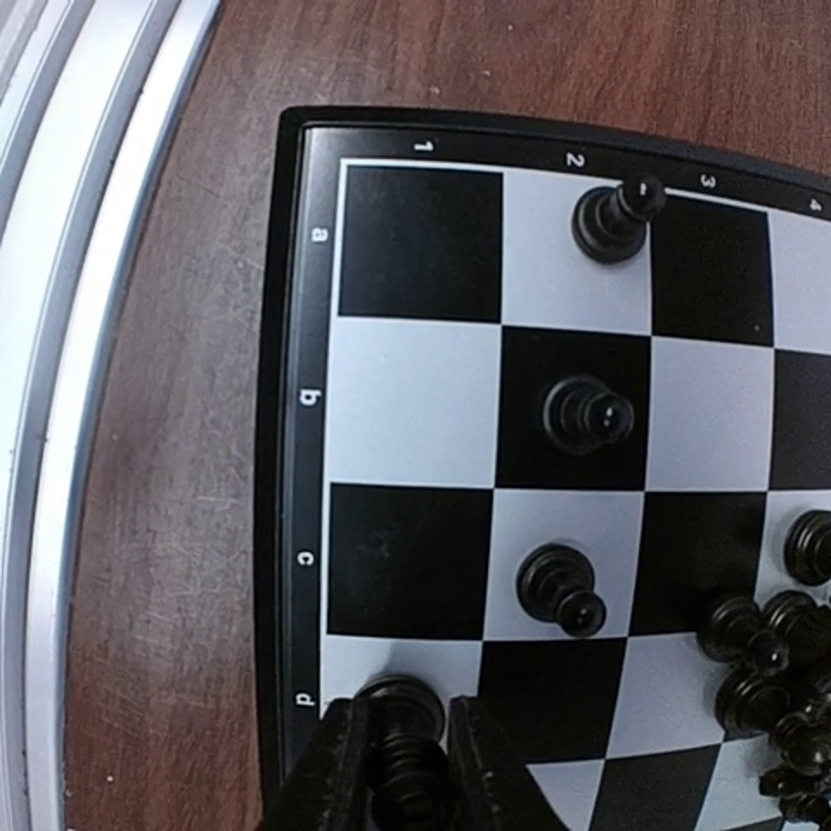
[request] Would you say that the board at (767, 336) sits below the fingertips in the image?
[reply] no
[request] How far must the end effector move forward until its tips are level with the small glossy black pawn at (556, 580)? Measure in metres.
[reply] roughly 0.019 metres
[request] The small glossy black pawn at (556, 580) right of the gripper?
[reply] yes
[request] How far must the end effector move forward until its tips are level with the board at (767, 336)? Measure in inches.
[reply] roughly 1.8 inches
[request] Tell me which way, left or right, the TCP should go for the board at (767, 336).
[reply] right
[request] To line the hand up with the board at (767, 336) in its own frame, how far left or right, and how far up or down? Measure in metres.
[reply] right: 0.079 metres, up: 0.057 metres
